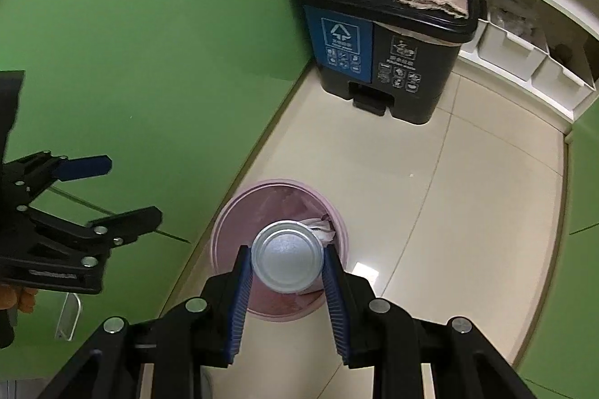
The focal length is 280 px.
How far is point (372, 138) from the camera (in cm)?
73.2
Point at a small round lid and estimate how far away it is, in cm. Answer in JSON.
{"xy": [286, 250], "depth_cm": 12.2}
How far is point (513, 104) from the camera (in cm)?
66.6
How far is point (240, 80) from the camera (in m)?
0.555
